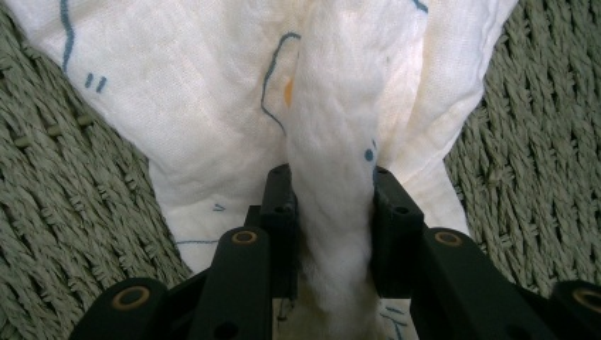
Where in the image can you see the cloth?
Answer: (333, 176)
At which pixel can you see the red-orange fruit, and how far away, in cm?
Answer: Not visible.
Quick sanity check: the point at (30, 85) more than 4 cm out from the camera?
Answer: Yes.
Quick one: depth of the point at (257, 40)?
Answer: 8 cm.
